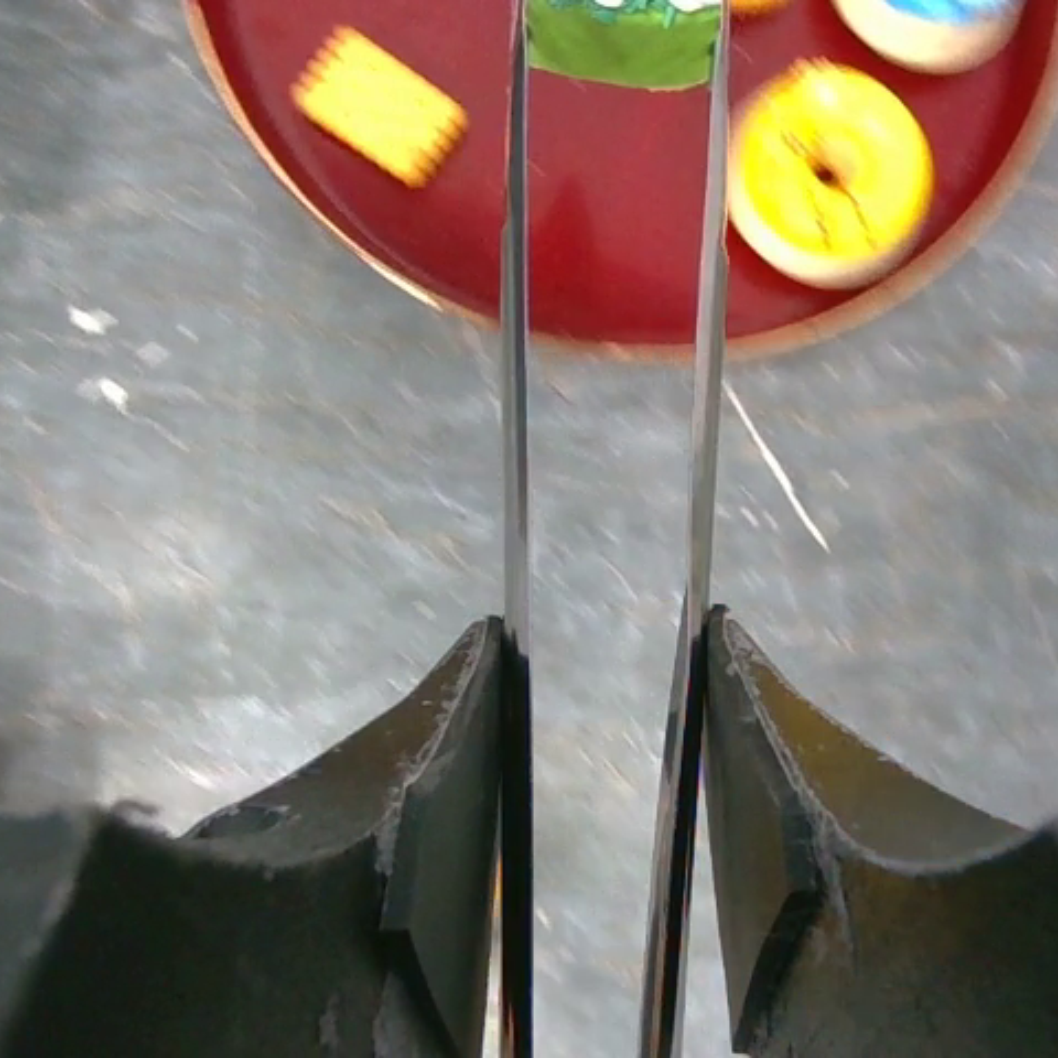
- If you pull the yellow donut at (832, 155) toward the centre of the photo, on which side of it are you, right or left?
- left
- To move the yellow donut away from the middle of the image, do I slide it right or left?
- right
